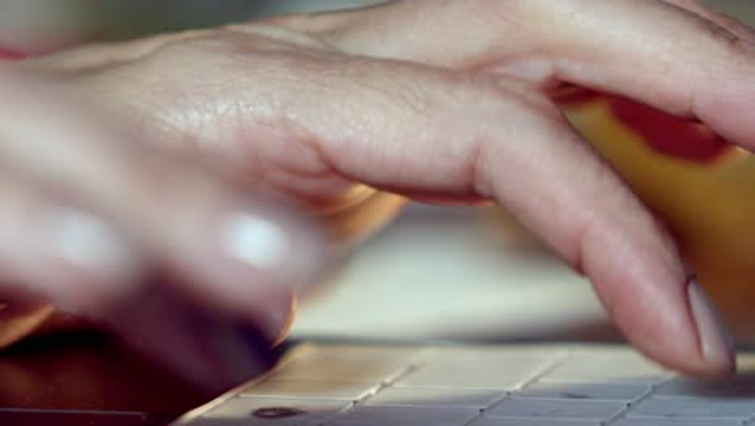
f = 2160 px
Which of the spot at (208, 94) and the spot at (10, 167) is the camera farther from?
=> spot at (208, 94)
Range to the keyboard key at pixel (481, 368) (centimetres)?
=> 25
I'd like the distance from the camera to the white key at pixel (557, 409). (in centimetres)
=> 23
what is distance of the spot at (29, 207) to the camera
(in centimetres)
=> 17
